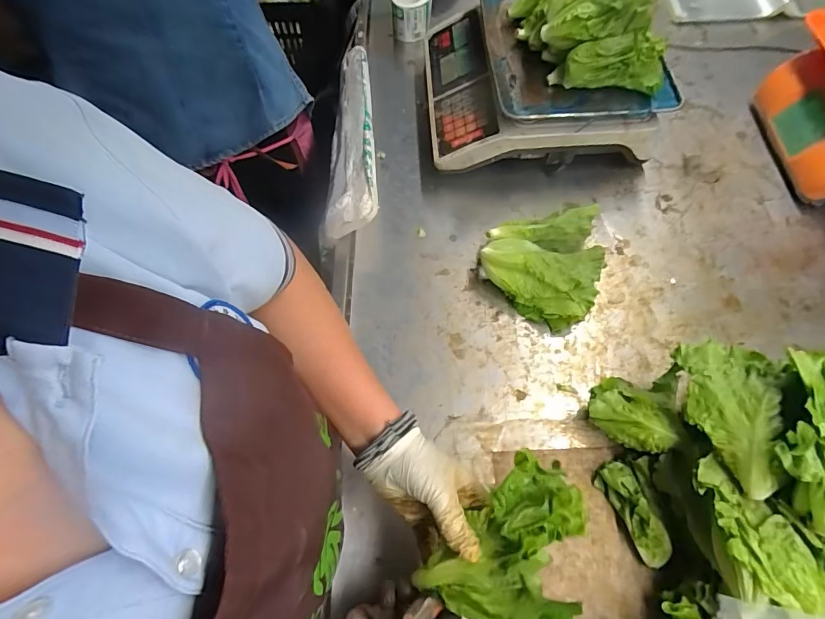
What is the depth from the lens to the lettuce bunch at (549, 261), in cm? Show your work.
Edges: (558, 211), (558, 333)
True size across the view ≈ 16.2 cm
Size in the image = 333 − 211 = 122 px
Focal length ≈ 430 px
Depth = focal length × true size ÷ size in the image = 430 × 16.2 ÷ 122 = 57.1 cm
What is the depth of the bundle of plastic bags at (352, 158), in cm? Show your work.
Edges: (358, 45), (331, 246)
True size across the view ≈ 31.3 cm
Size in the image = √((358 − 331)² + (246 − 45)²) = 203 px
Depth = focal length × true size ÷ size in the image = 430 × 31.3 ÷ 203 = 66.3 cm
